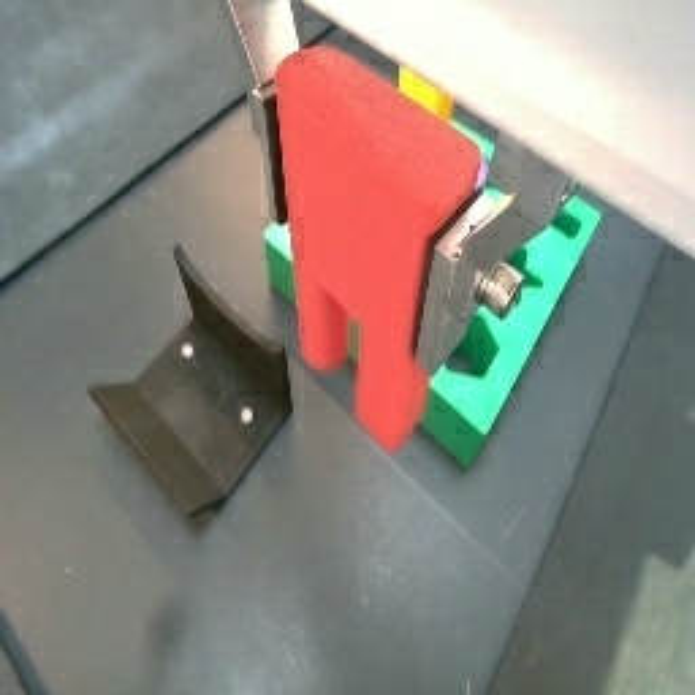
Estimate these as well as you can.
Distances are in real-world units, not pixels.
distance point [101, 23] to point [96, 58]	32mm.
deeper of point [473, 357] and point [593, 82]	Point [473, 357].
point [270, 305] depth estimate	413mm.
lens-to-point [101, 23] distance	463mm.
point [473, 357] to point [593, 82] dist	324mm.
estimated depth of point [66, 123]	442mm.
